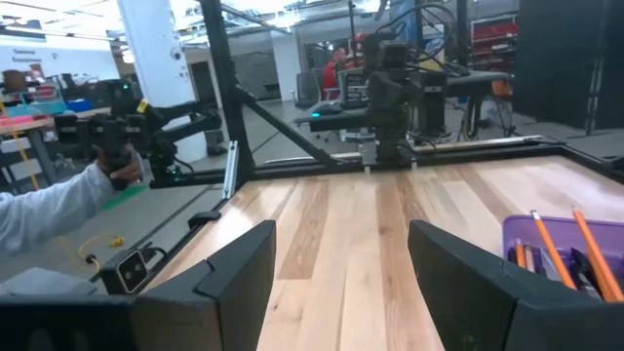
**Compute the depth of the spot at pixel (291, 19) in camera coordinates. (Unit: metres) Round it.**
4.53 metres

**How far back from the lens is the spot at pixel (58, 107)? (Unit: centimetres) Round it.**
299 centimetres

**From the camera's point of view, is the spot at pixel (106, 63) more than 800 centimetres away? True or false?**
false

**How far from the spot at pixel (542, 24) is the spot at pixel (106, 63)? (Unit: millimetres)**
5743 millimetres

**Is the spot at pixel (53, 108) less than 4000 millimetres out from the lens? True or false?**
true

